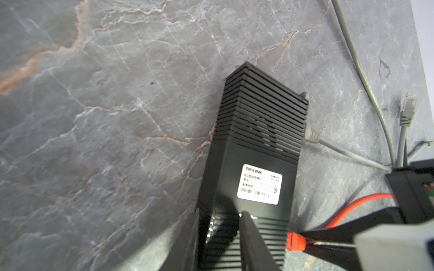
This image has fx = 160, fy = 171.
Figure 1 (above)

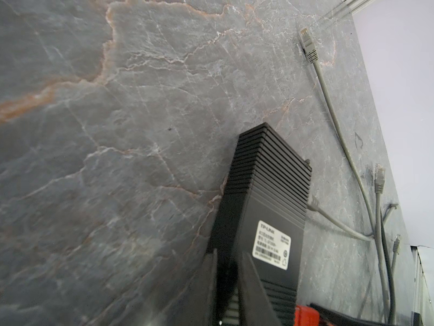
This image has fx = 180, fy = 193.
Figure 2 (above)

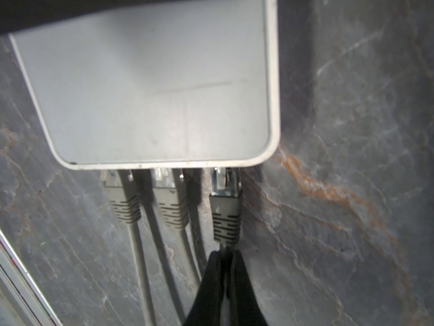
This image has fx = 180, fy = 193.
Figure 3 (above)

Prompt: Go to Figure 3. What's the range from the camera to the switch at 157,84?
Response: Around 2.5 inches.

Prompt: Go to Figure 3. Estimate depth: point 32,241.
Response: Point 32,241 sits about 6.6 inches away.

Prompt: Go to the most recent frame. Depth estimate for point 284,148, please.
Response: I'd estimate 3.1 inches.

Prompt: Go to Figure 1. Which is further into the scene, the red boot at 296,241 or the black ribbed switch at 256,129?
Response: My answer is the red boot.

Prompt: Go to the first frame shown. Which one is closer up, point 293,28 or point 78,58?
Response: Point 78,58, by the look of it.

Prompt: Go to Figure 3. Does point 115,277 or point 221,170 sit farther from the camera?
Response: That would be point 115,277.

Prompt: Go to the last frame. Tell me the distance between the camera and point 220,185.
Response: Its depth is about 3.1 inches.

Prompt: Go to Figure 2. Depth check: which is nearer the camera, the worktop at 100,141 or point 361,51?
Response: The worktop at 100,141 sits closer.

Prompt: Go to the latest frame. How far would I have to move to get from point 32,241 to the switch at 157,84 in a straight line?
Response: Just about 7.7 inches.

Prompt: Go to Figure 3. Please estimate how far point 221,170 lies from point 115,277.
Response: 5.3 inches

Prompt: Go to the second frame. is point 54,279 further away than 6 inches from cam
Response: no

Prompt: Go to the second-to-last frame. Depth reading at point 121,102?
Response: That's 3.9 inches.

